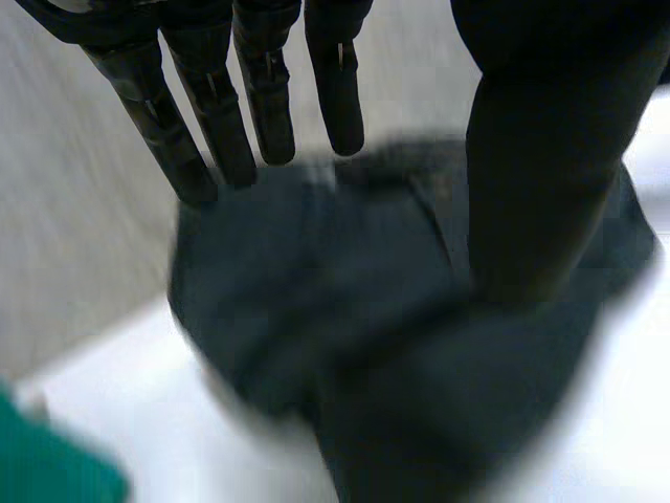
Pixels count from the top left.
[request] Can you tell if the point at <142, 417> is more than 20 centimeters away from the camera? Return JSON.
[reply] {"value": true}
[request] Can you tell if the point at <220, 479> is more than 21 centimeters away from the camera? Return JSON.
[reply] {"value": true}
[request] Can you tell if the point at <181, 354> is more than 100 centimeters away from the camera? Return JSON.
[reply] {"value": false}
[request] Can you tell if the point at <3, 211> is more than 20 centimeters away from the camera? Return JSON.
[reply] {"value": true}
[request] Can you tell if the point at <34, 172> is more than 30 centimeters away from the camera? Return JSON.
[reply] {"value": true}
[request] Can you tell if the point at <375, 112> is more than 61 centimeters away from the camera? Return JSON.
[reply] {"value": true}
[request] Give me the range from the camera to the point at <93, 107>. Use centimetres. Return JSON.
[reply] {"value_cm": 59.5}
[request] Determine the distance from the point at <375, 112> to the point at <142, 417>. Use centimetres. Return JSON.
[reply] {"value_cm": 74.4}
